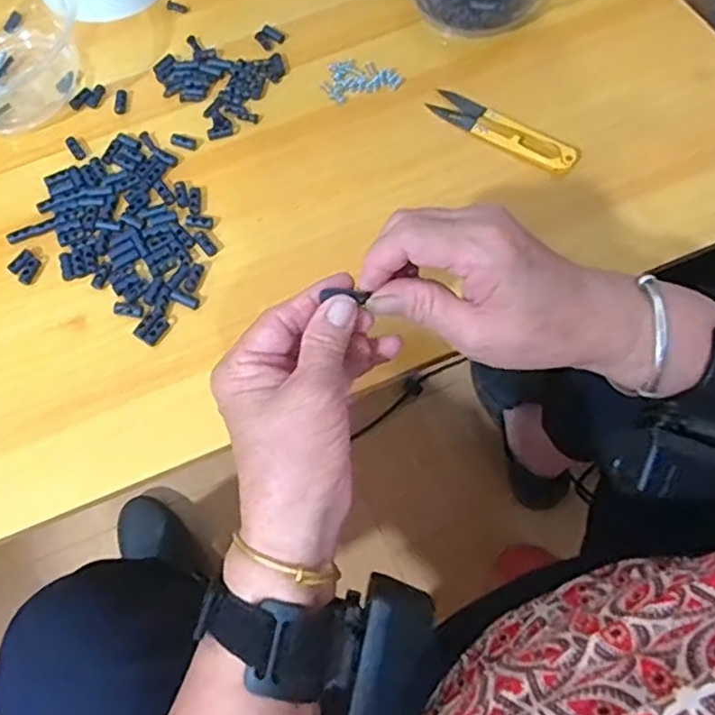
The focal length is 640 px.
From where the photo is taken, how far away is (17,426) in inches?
13.87

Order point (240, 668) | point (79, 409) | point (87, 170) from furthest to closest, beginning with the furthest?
point (87, 170) > point (79, 409) > point (240, 668)

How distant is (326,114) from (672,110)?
233 millimetres

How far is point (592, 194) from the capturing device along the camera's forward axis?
1.418 feet

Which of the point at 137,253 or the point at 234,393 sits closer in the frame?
the point at 234,393

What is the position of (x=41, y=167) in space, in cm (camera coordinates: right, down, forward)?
(-22.0, -13.2, 40.2)

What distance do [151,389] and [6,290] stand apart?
11.8cm

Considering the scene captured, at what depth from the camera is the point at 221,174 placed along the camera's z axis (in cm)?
41.7

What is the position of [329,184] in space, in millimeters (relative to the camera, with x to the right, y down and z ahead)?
(-22, -121, 433)

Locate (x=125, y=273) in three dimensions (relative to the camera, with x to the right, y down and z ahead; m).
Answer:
(-0.149, -0.054, 0.384)

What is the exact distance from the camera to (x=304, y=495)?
0.883ft

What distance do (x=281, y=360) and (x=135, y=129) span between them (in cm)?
23.9

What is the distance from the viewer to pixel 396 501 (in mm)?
827

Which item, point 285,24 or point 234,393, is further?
point 285,24

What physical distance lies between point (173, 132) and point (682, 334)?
32.7 cm

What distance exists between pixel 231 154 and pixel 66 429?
21.3cm

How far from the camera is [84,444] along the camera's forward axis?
358mm

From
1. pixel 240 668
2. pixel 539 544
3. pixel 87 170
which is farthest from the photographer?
pixel 539 544

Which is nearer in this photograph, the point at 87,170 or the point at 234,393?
the point at 234,393

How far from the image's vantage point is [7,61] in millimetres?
426

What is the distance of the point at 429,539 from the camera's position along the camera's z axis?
2.683ft

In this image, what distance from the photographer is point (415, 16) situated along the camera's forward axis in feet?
1.540

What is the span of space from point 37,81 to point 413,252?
33.1cm
